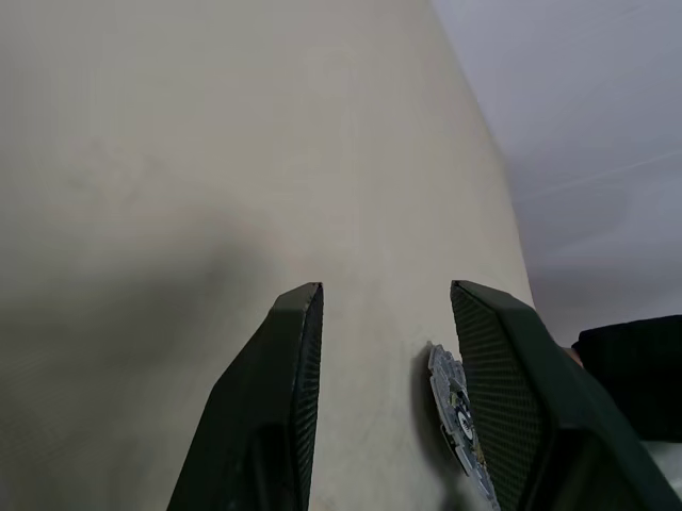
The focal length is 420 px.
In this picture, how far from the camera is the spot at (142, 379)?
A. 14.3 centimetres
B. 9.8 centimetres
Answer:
B
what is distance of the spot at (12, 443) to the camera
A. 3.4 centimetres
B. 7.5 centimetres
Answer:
B
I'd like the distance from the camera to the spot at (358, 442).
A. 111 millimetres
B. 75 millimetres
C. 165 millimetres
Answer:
C
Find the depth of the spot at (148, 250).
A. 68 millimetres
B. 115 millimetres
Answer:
B
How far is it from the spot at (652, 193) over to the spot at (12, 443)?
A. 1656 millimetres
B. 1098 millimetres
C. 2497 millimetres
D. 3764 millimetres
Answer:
B
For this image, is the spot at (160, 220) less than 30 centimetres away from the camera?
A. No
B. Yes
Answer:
B
